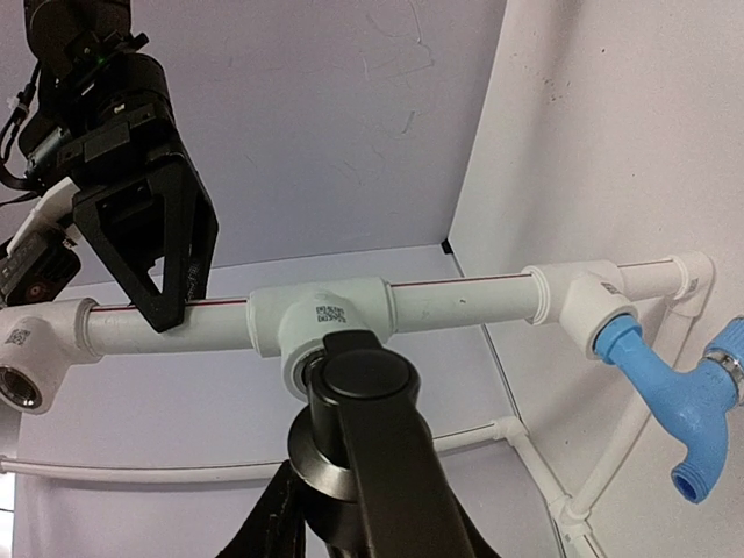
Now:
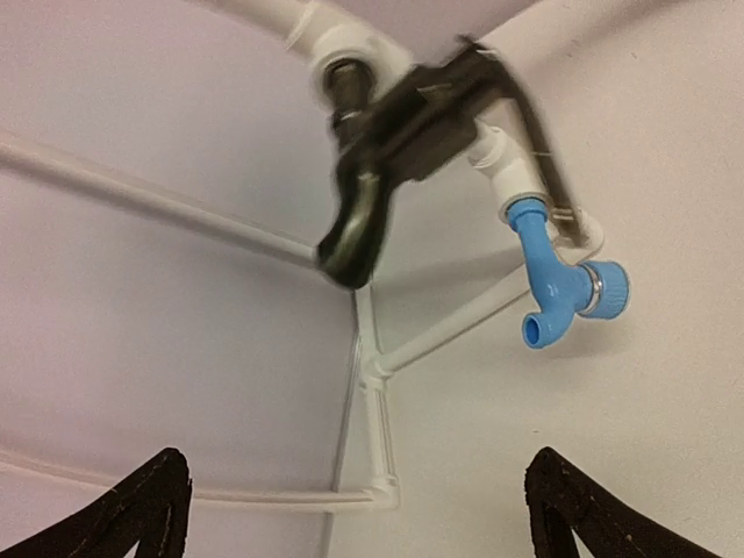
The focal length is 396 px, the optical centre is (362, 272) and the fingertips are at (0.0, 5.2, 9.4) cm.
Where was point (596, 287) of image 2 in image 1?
[736, 371]
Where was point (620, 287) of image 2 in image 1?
out of view
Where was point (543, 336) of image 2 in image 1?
[700, 489]
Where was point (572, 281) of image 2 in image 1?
[706, 391]
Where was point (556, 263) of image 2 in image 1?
[677, 378]
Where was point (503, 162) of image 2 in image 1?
[558, 298]
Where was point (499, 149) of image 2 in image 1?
[544, 291]
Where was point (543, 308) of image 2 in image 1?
[688, 448]
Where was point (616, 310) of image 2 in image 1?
out of view
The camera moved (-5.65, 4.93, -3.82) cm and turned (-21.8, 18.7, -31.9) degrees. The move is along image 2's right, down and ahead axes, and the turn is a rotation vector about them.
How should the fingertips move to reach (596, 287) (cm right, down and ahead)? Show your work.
Match in image 1: (736, 371)
Lens distortion: too large to triangulate
Depth ~ 20.2 cm
Right of the camera ~ 13.6 cm
Down from the camera ~ 0.9 cm
From the fingertips = (right, down, depth) - fingertips = (13.6, 0.9, 20.2) - (0.0, 5.2, 9.4) = (13.6, -4.3, 10.8) cm
Would the fingertips close on that exact spot? no
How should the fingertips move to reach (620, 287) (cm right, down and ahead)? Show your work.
Match in image 1: out of view, so can't triangulate
Depth ~ 20.3 cm
Right of the camera ~ 15.5 cm
Down from the camera ~ 0.9 cm
From the fingertips = (right, down, depth) - fingertips = (15.5, 0.9, 20.3) - (0.0, 5.2, 9.4) = (15.5, -4.3, 10.9) cm
Would the fingertips close on that exact spot? no
